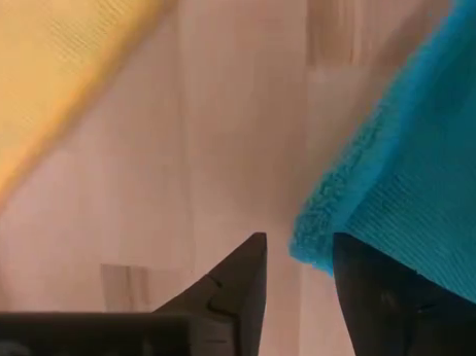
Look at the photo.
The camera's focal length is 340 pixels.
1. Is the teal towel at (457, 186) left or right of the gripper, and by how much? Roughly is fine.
Looks like 5 cm right.
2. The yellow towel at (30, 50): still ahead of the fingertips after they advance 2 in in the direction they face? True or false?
false
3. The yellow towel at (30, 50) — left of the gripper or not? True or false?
true
